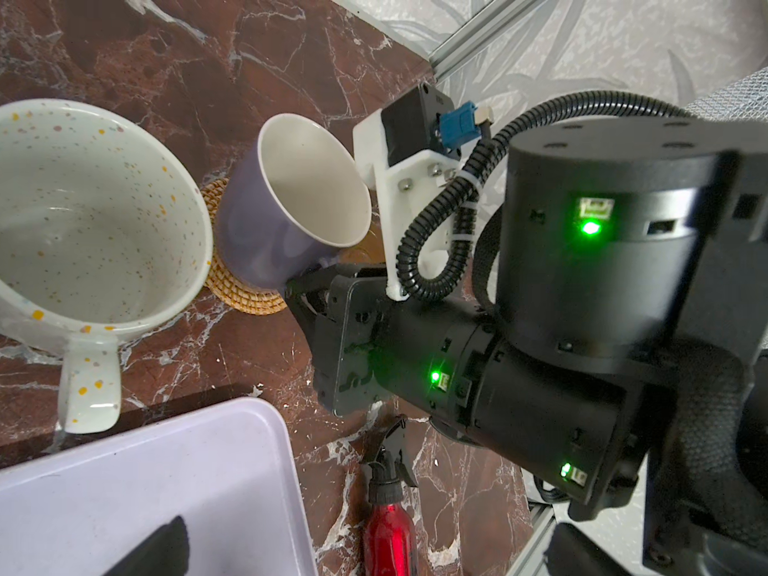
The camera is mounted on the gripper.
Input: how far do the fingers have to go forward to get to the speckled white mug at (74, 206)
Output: Roughly 168 millimeters.
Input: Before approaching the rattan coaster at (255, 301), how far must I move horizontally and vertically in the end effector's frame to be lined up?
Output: Shift 87 millimeters left and 28 millimeters down.
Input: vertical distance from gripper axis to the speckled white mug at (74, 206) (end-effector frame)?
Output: Looks like 51 millimeters up.
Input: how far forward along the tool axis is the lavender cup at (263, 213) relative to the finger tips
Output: Roughly 167 millimeters.
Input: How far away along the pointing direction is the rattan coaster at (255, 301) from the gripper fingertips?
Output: It's 221 millimeters.
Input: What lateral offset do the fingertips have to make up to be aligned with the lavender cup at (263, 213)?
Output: That's 59 millimeters left.
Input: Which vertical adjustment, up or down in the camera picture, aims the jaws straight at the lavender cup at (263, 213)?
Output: Shift up.
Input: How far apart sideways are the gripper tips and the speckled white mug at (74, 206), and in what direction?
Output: It comes to 169 millimeters left.
